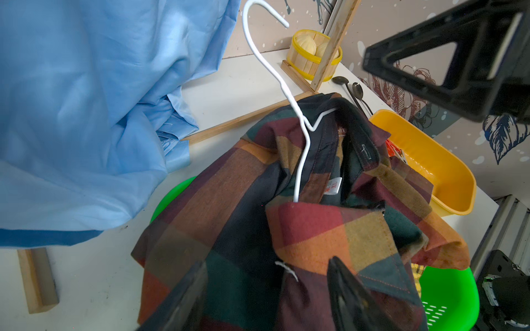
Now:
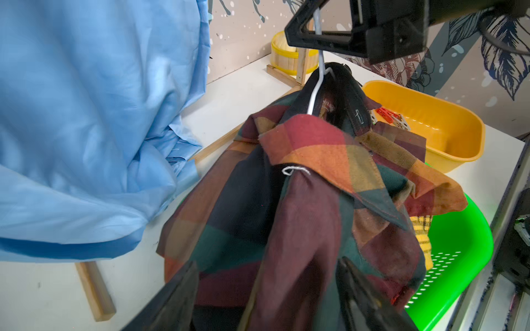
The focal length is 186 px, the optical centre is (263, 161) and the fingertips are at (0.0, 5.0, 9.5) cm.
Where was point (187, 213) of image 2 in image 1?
[184, 222]
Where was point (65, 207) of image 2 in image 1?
[23, 188]
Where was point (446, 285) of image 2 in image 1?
out of view
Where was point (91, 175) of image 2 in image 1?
[64, 138]
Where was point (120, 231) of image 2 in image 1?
[93, 225]
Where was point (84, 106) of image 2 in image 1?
[76, 47]
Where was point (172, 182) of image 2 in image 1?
[163, 166]
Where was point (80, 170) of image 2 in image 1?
[51, 128]
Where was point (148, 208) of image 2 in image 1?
[136, 201]
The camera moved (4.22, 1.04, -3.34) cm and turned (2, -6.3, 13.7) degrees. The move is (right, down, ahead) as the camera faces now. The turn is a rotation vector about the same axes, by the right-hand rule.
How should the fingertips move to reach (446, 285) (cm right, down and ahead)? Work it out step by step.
In image 1: out of view, so can't triangulate
Estimated depth ≈ 20.6 cm
Right of the camera ≈ 20.3 cm
Down from the camera ≈ 12.9 cm
From the fingertips = (right, down, depth) - fingertips = (20.3, 12.9, 20.6) - (0.0, 5.0, 9.5) = (20.3, 7.9, 11.1) cm
Would closing now pinch that exact spot? no
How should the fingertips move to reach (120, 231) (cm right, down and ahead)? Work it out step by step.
In image 1: (93, 225)
Lens distortion: small
With the camera's turn undone = (93, 225) rotated by (-2, 6.3, -13.7) degrees = (144, 260)
Parallax in y = 260 - 231 = 29 px
Pixels from centre = 260 - 161 = 99 px
Depth = (focal length · move down - pixels from centre · move ahead) / parallax = (186 · 1.04 - 99 · (-3.34)) / 29 = (193.44 - (-330.66)) / 29 = 524.1 / 29 = 18.1 cm
Right of the camera ≈ -14.0 cm
Down from the camera ≈ 6.4 cm
From the fingertips = (right, down, depth) - fingertips = (-14.0, 6.4, 18.1) - (0.0, 5.0, 9.5) = (-14.0, 1.4, 8.6) cm
Would closing now pinch that exact spot? no
